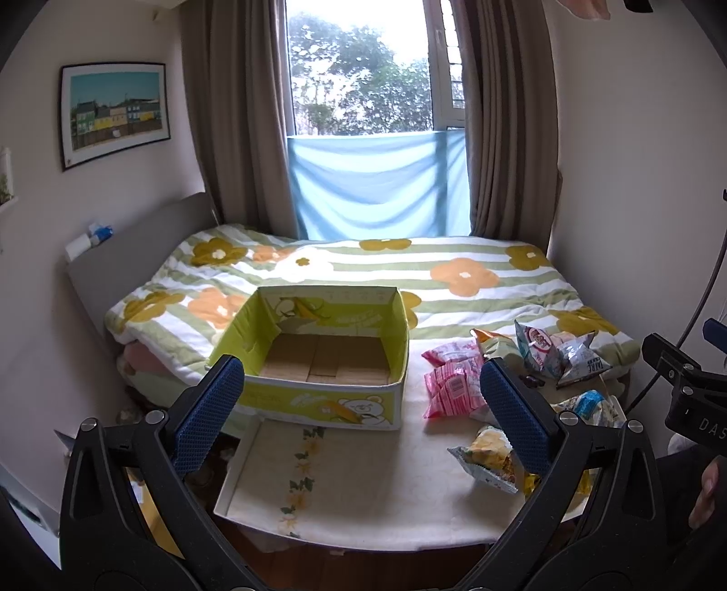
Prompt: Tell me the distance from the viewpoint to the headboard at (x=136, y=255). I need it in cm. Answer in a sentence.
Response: The headboard at (x=136, y=255) is at a depth of 110.2 cm.

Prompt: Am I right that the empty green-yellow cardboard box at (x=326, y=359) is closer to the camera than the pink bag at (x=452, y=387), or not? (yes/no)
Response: no

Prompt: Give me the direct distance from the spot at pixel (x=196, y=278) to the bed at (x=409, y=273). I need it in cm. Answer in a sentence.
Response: The 3D distance between the spot at pixel (x=196, y=278) and the bed at (x=409, y=273) comes to 103.7 cm.

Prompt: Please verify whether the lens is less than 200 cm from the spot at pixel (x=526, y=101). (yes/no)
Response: yes

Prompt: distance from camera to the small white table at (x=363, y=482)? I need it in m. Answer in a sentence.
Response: In this image, the depth of the small white table at (x=363, y=482) is roughly 0.364 m.

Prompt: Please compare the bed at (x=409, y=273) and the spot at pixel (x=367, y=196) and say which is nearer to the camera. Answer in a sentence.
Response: Depth-wise, of the bed at (x=409, y=273) and the spot at pixel (x=367, y=196), the nearer is the bed at (x=409, y=273).

